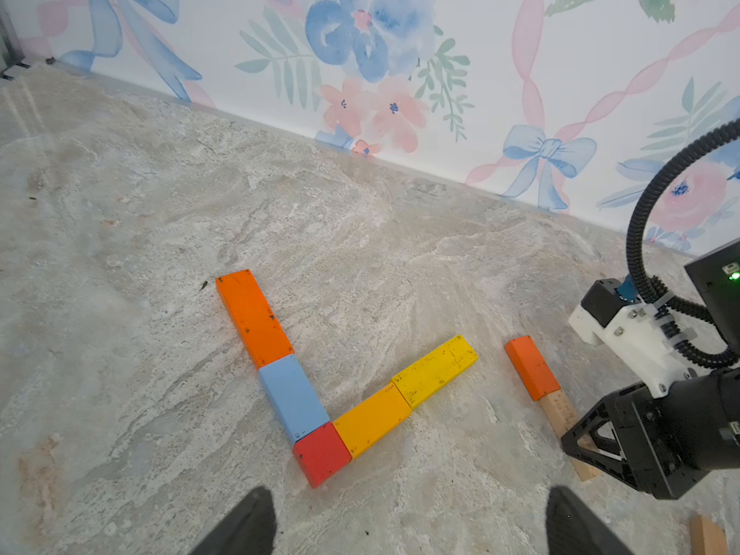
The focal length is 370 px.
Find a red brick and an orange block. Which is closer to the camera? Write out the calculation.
Red brick: at (323, 456), depth: about 25.9 cm
Orange block: at (268, 346), depth: about 29.2 cm
Depths: 25.9 < 29.2
Closer: red brick
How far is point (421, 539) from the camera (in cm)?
26.3
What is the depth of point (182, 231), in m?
0.345
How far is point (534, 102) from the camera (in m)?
0.506
